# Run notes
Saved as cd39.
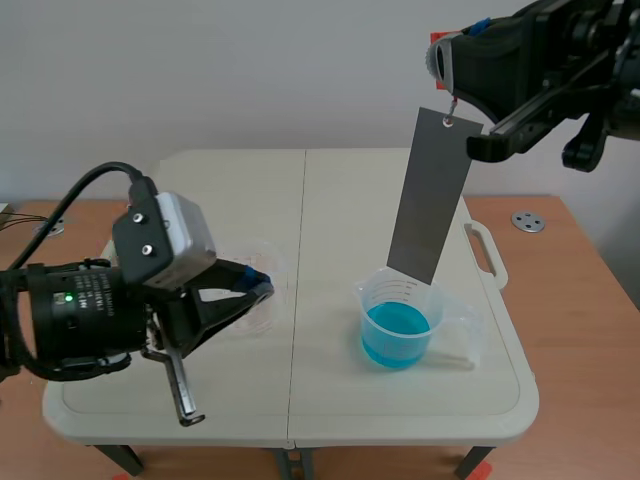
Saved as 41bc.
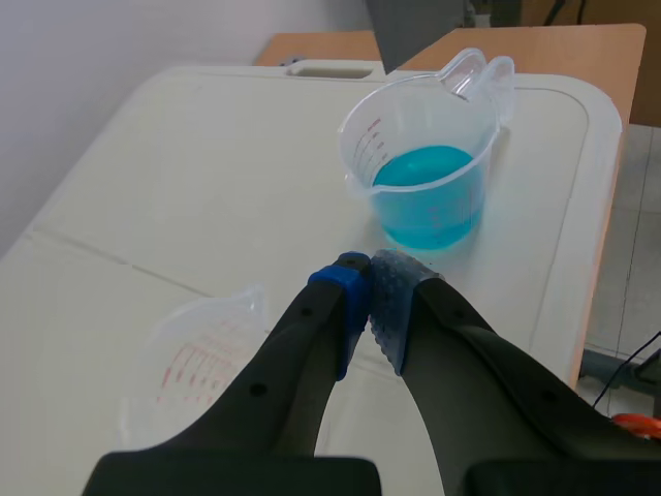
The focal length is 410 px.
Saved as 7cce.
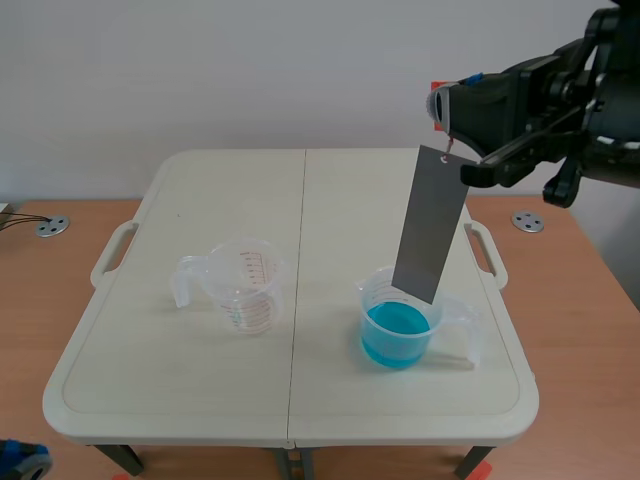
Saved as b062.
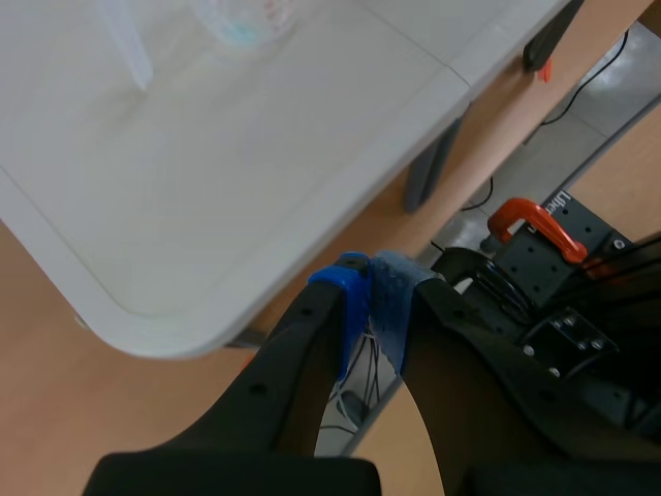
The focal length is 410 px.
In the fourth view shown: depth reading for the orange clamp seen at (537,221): 43.4 centimeters
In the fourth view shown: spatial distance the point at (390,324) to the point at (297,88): 20.4 centimeters
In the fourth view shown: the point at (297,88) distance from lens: 26.7 centimeters
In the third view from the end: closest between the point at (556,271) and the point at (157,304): the point at (556,271)
